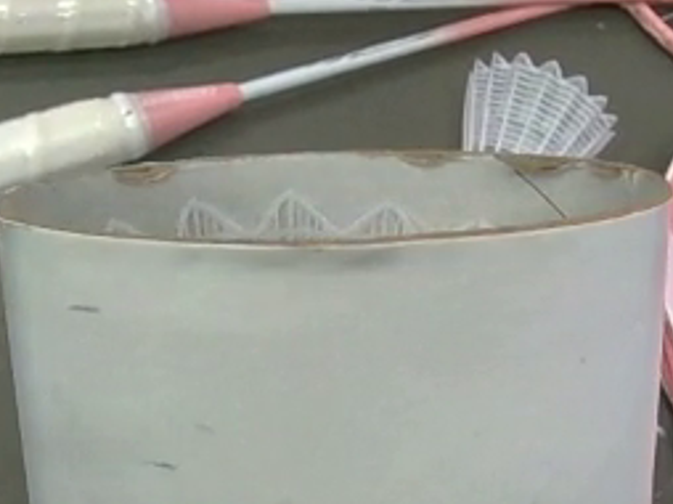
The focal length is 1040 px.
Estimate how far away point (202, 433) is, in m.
0.076
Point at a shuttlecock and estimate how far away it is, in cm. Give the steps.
Position in the image: (531, 110)
Endpoints: (468, 100), (602, 110)
Apparent size = √((602 − 468)² + (110 − 100)²) = 134 px
True size ≈ 5.3 cm
Depth = focal length × true size ÷ apparent size = 1040 × 5.3 ÷ 134 = 41.1 cm
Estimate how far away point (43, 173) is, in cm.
36.8
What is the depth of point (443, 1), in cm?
45.6
